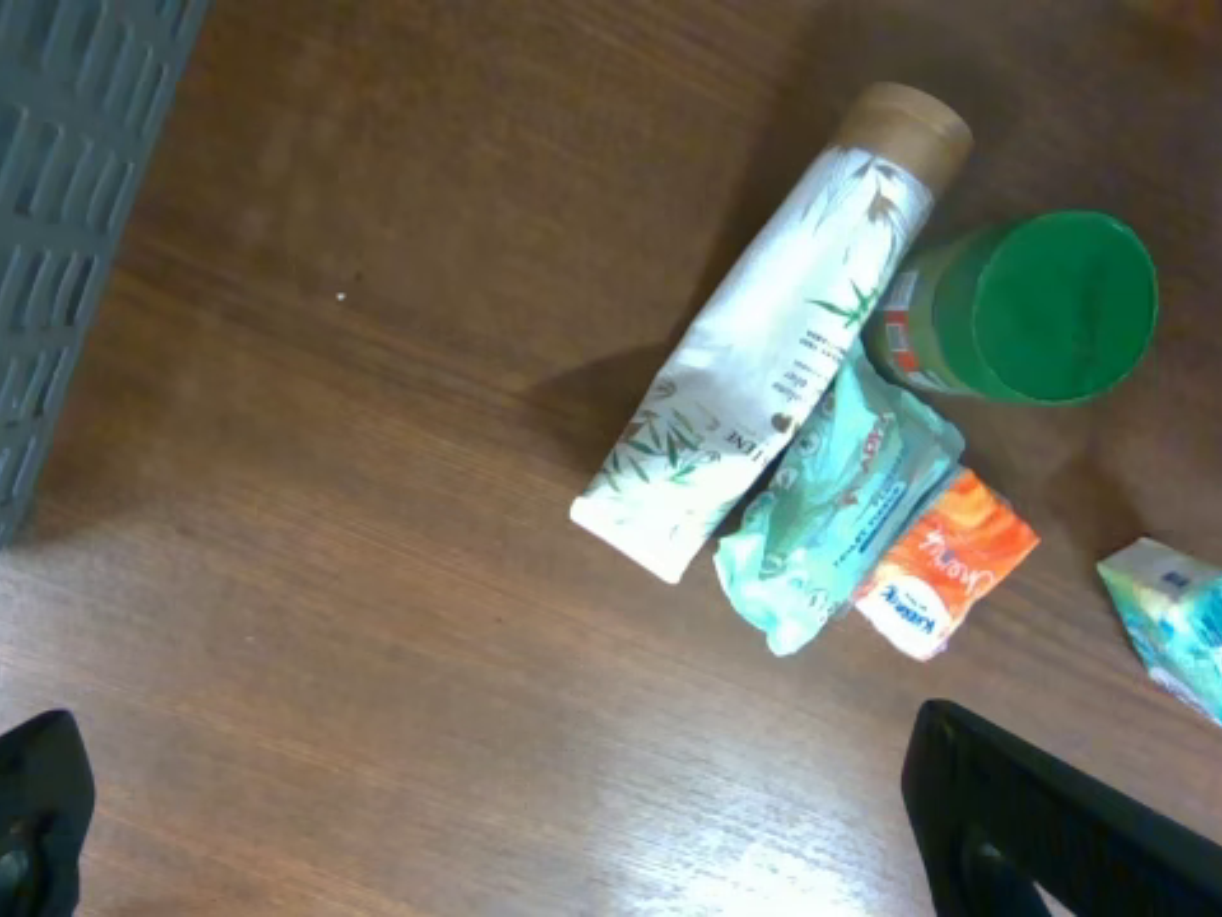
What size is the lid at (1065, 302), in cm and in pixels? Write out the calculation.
Actual span ≈ 6.4 cm
Endpoints: (1065, 212), (1065, 401)
Span in the image = 401 - 212 = 189 px
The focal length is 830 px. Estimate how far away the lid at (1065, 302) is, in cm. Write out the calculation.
Depth = focal length * actual span / span in the image = 830 * 6.4 / 189 = 28.1 cm
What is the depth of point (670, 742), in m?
0.39
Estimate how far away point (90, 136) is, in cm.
25.4
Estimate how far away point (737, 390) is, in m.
0.33
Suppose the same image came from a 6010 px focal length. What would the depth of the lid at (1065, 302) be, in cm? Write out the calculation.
Depth = focal length * actual span / span in the image = 6010 * 6.4 / 189 = 203.5 cm
